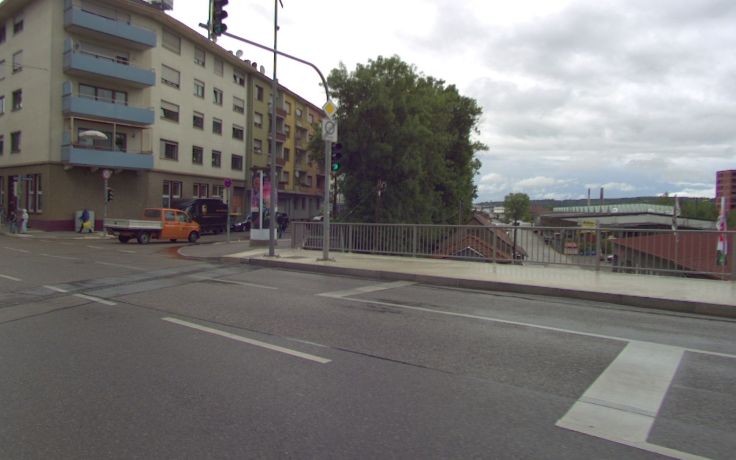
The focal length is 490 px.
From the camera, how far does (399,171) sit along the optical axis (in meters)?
40.1

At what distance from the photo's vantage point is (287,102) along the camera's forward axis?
58.3 meters

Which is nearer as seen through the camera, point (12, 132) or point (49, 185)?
point (49, 185)

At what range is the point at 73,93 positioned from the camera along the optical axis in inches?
1231

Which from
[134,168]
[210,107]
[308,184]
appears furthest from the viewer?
[308,184]

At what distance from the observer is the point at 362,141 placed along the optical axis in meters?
34.1

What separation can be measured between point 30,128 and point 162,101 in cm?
938

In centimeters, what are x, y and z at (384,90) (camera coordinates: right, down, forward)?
(104, -850, 3060)

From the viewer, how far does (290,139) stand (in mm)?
62243

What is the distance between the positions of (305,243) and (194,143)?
115 feet

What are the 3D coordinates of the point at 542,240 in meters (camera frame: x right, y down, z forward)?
(4.29, 0.25, 12.53)

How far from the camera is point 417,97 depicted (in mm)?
33845

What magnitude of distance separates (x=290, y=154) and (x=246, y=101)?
12520 mm

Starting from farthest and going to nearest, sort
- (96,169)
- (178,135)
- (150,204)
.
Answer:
(178,135) > (96,169) > (150,204)

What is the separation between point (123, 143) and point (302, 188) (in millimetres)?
36004

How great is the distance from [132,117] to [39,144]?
6.36m

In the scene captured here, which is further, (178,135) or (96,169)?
(178,135)

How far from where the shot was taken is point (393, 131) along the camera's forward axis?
3073 cm

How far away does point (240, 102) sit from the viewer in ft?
162

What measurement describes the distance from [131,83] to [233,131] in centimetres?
1586

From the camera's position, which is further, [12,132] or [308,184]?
[308,184]

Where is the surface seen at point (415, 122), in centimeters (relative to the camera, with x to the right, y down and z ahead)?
(298, -665, 3124)

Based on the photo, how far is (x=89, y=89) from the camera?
3087 cm
